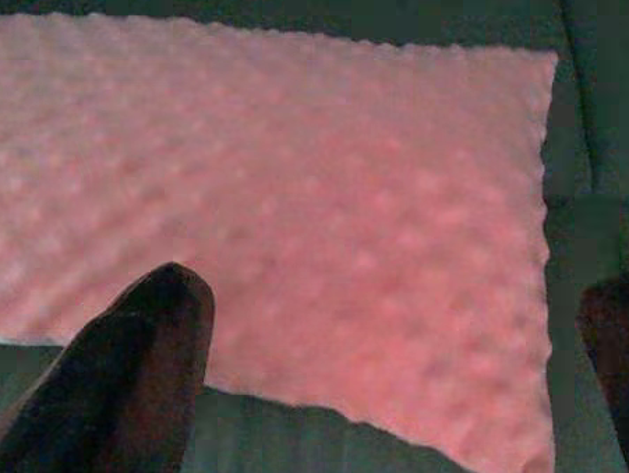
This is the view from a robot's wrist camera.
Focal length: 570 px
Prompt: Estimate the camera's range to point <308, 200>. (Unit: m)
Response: 0.223

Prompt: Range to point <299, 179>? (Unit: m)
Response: 0.229

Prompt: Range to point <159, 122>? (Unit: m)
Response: 0.253

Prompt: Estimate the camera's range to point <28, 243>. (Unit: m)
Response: 0.218

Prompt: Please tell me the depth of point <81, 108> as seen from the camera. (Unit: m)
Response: 0.263

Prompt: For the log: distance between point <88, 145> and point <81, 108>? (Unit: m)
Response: 0.028

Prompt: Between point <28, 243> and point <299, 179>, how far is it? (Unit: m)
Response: 0.105

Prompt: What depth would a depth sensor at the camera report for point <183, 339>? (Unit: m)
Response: 0.085

